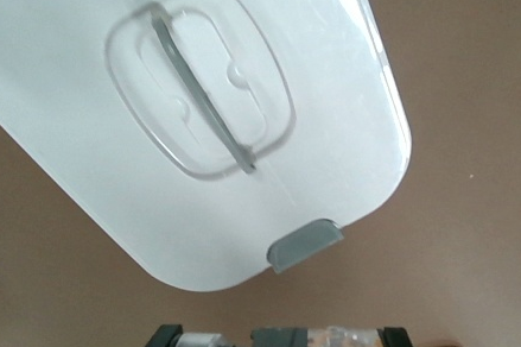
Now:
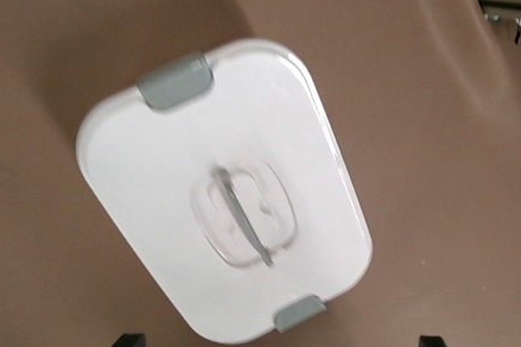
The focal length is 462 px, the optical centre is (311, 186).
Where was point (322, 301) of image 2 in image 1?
[337, 227]
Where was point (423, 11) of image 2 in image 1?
out of view
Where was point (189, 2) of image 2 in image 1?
out of view
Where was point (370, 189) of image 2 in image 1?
[403, 72]
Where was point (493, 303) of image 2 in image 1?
out of view
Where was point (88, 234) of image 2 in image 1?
[3, 144]
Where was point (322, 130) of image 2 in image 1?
out of view
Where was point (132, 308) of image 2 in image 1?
[86, 244]
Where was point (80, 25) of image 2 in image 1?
out of view
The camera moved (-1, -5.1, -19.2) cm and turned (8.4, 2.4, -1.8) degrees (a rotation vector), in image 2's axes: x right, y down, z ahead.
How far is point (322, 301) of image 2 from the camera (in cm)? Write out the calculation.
In image 1: (337, 227)
Lens distortion: small
Without the rotation = (337, 227) rotated by (-8.4, -2.4, 1.8) degrees = (316, 297)
Disparity in x = 316 - 322 = -6 px, too small to triangulate
Estimated depth: about 56.5 cm
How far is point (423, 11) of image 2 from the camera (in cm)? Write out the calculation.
In image 1: out of view, so can't triangulate
Estimated depth: about 61.8 cm
